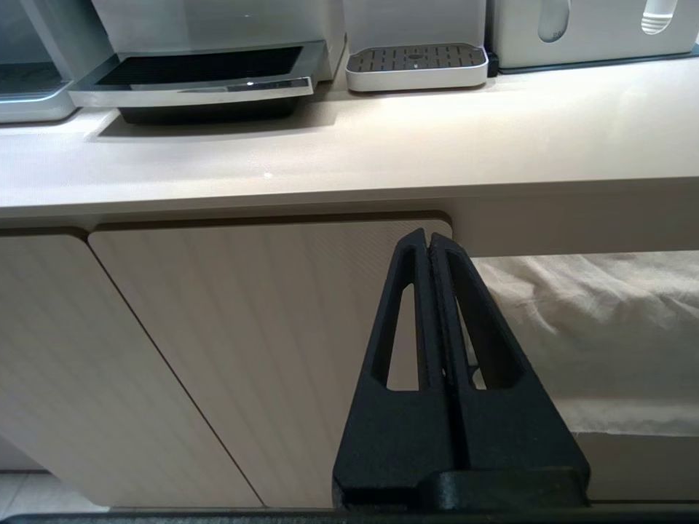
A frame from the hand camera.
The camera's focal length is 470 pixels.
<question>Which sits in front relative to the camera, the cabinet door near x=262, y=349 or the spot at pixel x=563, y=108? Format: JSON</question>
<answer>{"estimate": "spot at pixel x=563, y=108"}</answer>
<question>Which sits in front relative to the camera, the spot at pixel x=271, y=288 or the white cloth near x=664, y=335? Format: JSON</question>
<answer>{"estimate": "spot at pixel x=271, y=288"}</answer>
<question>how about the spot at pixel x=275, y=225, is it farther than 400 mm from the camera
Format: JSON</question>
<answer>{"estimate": true}</answer>
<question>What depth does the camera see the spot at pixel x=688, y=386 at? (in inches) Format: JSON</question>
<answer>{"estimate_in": 29.8}</answer>
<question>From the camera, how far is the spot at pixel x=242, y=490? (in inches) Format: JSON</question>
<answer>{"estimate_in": 41.5}</answer>
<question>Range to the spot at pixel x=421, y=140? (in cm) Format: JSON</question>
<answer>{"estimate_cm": 53.3}</answer>
